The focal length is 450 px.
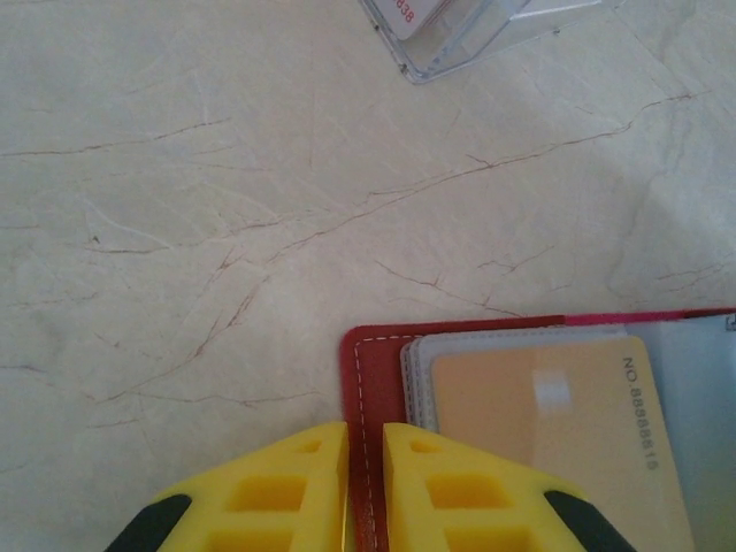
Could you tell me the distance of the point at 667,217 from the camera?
14.5cm

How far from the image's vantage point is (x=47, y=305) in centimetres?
8.4

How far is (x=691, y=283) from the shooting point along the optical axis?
0.142m

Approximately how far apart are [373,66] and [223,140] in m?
0.046

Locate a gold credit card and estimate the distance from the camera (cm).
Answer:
(541, 426), 10.0 cm

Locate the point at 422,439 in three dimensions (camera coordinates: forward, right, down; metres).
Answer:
(0.081, 0.011, 0.029)

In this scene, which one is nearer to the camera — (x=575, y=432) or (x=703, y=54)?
(x=575, y=432)

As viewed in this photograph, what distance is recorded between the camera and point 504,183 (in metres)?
0.126

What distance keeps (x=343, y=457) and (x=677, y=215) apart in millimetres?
137

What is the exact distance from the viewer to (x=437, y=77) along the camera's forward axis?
0.413 feet

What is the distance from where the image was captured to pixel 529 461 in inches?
3.84

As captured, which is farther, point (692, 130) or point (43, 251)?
point (692, 130)

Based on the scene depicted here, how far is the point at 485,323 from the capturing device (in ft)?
0.374

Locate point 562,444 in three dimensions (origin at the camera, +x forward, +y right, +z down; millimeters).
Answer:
(100, 45, 37)

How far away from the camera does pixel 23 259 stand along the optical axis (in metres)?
0.085

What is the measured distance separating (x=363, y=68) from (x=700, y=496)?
0.463 ft

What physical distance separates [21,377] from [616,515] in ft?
0.415

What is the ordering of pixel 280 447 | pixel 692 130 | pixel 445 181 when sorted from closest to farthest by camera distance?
1. pixel 280 447
2. pixel 445 181
3. pixel 692 130
